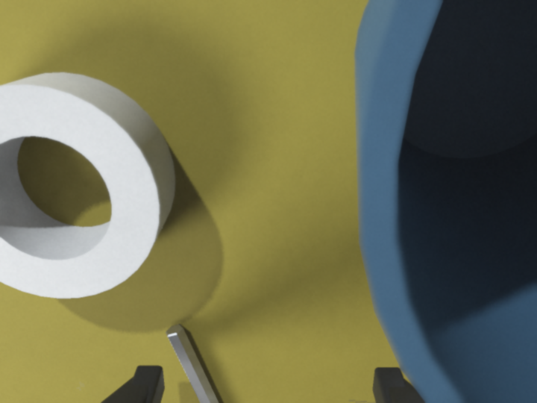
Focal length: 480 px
Which way is the roll of tape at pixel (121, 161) from the hand, and how far along each of the hand's axes in centimeters? Tell me briefly. Answer: 3.4cm left, 6.9cm up and 0.6cm back, relative to the hand.
What left-right and up-down translation of the end effector aligns it with the spot at pixel (182, 222), leaving depth alone in centimeters? Tell me briefly. Answer: Shift it 2.5cm left and 4.5cm up.
If the jaws kept going straight ahead, would they pass within 1.2cm of the driver bit? Return a boolean. Answer: False
